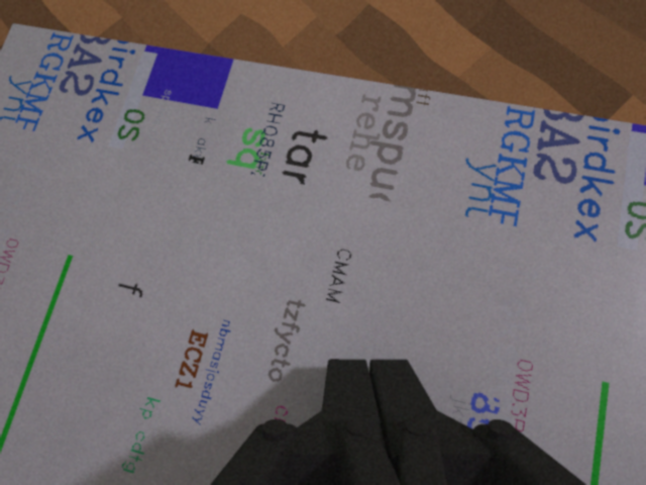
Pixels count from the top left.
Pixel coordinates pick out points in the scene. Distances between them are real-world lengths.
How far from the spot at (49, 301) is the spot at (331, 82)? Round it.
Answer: Somewhere around 11 cm.
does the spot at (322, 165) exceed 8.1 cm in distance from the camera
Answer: yes
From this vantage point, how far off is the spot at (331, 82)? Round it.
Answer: I'd say 16 cm.
